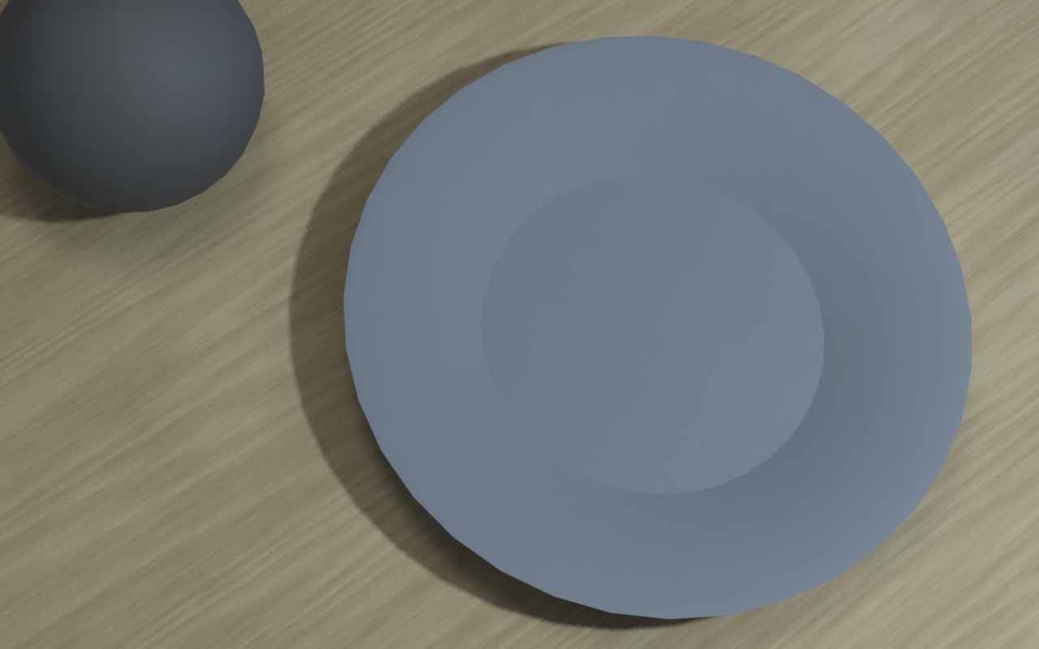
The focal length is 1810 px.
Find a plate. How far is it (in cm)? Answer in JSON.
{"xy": [657, 327], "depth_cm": 46.4}
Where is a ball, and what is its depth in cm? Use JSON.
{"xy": [128, 96], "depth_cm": 41.6}
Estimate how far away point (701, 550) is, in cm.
43.3
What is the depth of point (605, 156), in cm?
47.9
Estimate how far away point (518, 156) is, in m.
0.47
